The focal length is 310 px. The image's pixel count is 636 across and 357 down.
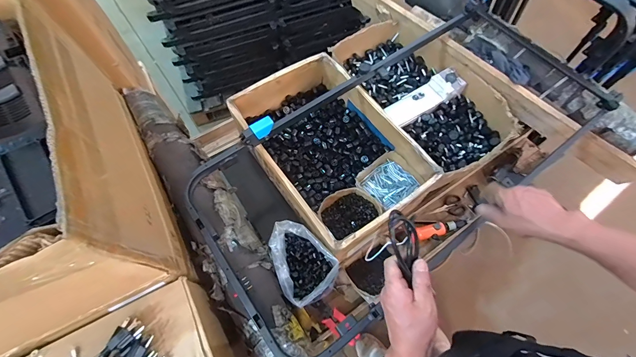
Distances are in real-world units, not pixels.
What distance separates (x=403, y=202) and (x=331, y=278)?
0.787 feet

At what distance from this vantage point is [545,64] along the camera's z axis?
86.1 centimetres

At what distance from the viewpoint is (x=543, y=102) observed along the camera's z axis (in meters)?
0.835

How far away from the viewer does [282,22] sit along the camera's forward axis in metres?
1.511

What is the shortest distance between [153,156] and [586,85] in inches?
45.10

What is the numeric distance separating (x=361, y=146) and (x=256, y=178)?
0.361 m

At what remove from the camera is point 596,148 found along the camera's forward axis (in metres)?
0.808

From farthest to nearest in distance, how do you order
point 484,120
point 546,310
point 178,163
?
point 546,310
point 484,120
point 178,163

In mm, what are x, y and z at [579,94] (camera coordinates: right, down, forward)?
(727, -234, 833)

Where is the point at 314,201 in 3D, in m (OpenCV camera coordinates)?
(-0.008, 0.065, 0.860)

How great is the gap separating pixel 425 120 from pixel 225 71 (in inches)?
47.87

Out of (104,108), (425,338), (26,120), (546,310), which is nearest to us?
(425,338)

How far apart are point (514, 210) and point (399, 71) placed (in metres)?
0.706

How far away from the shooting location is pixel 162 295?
0.571 metres

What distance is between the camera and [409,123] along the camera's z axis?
956 millimetres

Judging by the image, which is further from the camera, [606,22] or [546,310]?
[546,310]

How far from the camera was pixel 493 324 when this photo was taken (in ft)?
4.573

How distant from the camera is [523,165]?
101.6 cm

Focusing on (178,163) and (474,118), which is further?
(474,118)

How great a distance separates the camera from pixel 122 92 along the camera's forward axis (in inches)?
33.38

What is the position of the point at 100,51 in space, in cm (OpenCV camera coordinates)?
(-52.9, -30.9, 75.9)

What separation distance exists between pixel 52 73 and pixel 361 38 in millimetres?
873

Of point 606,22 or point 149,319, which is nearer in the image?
point 149,319
